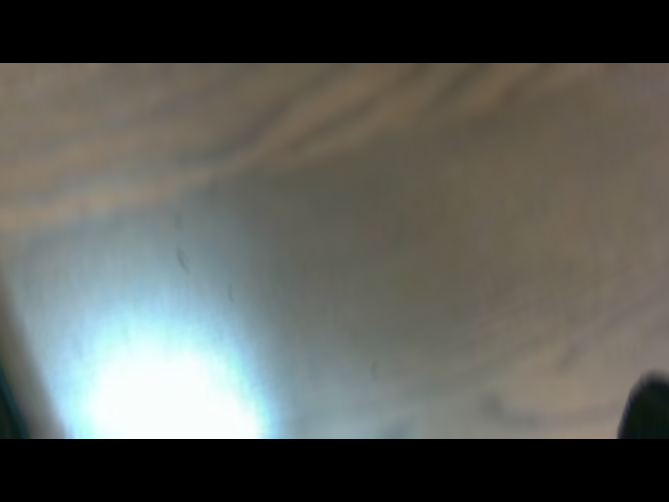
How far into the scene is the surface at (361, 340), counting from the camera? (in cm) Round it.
Somewhere near 34 centimetres.
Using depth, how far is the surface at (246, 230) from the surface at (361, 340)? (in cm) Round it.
Estimated: 10 centimetres.
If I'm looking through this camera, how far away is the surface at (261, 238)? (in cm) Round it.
Estimated at 31 centimetres.
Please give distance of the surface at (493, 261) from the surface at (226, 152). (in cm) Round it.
Looks like 18 centimetres.
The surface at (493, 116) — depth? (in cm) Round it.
The camera is 33 centimetres from the surface at (493, 116).
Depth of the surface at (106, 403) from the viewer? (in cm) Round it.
Roughly 31 centimetres.
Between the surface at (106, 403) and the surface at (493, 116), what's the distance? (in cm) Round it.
Best guess: 29 centimetres.
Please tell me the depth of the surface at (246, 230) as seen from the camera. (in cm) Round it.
31 centimetres from the camera.
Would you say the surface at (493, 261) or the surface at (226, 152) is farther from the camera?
The surface at (493, 261) is further.
